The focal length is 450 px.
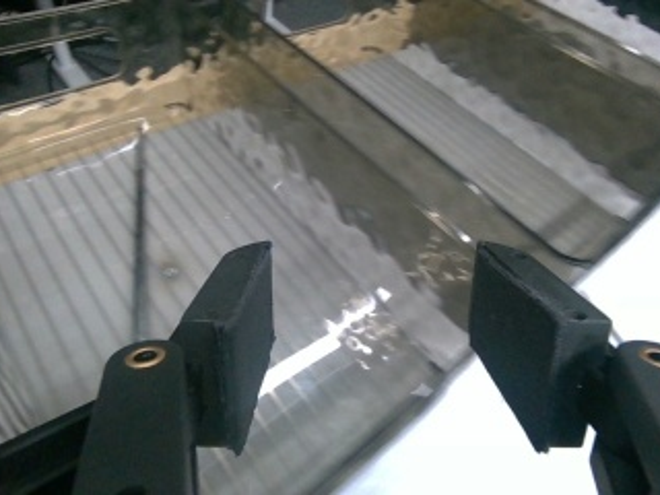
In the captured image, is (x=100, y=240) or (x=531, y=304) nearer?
(x=531, y=304)

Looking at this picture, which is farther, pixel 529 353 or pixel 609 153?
pixel 609 153

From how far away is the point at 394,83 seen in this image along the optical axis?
0.359 meters

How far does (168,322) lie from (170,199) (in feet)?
0.260

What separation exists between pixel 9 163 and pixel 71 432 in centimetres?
25.4

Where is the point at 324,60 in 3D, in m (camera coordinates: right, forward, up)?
(-0.004, 0.363, 0.152)

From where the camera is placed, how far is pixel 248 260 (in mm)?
94

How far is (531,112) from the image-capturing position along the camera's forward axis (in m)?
0.316

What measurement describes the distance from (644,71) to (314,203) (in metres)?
0.218

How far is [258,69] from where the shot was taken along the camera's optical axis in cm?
22.6

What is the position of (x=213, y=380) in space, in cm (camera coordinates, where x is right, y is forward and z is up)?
(-1.9, 7.2, -2.1)

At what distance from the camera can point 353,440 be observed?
18.9 centimetres

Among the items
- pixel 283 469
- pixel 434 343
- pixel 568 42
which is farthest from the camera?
pixel 568 42

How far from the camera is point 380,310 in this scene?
227 millimetres

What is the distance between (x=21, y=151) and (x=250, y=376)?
255mm

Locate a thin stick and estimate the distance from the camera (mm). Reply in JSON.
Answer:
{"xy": [141, 221], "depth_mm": 243}

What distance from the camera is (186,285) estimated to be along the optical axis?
0.731ft

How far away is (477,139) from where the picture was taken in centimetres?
32.6
